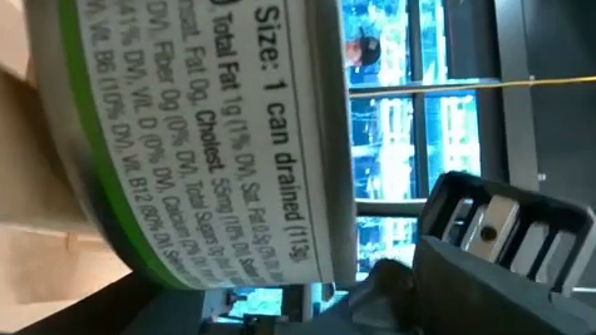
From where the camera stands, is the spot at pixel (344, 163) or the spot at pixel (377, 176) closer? spot at pixel (344, 163)
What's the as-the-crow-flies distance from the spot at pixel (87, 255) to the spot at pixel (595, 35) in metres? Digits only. 3.39
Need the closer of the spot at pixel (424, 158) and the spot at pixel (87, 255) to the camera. spot at pixel (87, 255)
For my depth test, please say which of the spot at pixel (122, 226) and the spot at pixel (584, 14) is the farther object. spot at pixel (584, 14)
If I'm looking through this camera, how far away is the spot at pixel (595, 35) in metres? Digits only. 2.82
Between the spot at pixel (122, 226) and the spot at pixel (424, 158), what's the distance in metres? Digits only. 2.85
